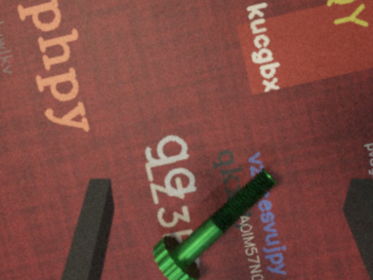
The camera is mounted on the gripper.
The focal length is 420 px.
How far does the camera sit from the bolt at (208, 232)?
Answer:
about 18 centimetres
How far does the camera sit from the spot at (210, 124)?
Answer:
about 19 centimetres
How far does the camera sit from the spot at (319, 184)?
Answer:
about 19 centimetres
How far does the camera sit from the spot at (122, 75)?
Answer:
about 19 centimetres
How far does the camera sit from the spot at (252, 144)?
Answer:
about 19 centimetres
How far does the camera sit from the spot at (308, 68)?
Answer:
about 18 centimetres
